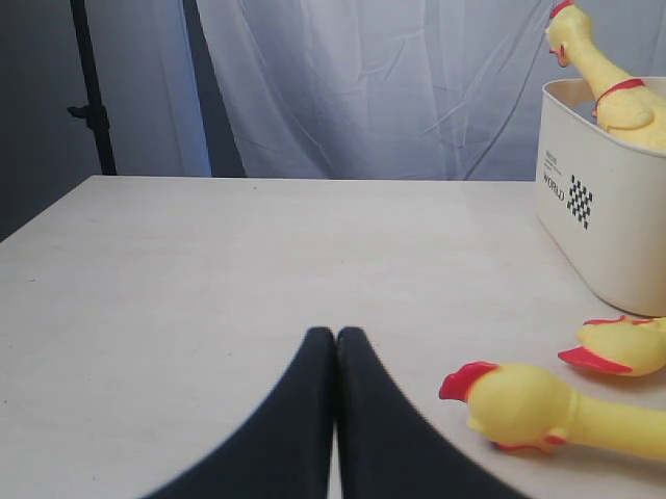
- Relative move from jaws to the gripped rubber chicken at 523,408?
- 11 cm to the right, then 13 cm down, then 14 cm forward.
